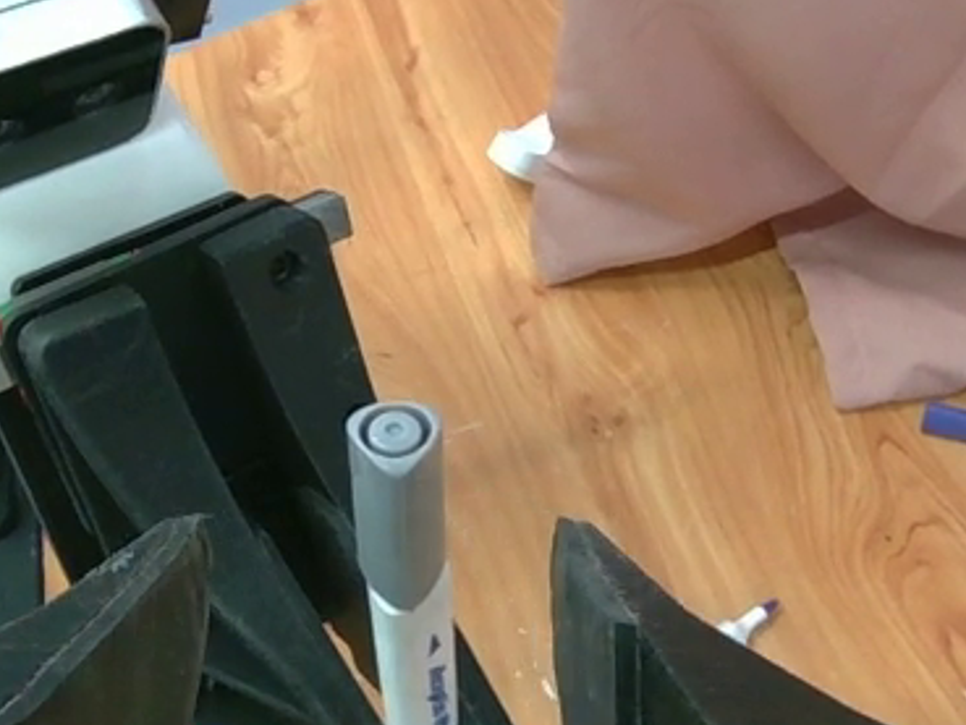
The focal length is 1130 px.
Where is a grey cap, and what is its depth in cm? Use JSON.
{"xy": [396, 475], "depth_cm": 14.0}
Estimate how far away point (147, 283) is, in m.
0.206
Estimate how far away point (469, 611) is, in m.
0.467
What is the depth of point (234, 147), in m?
0.687
